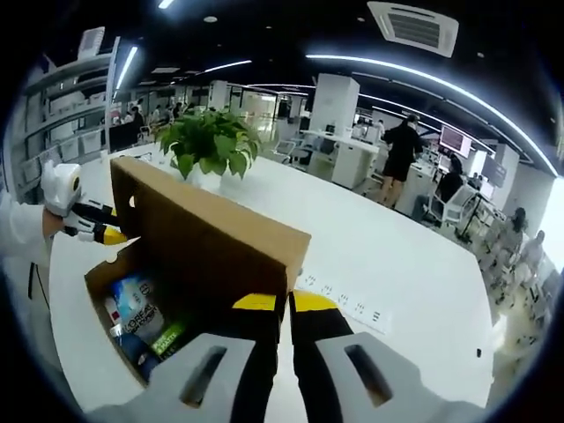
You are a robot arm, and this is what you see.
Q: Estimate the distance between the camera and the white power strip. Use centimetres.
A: 29.8
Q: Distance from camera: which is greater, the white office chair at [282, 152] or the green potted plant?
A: white office chair
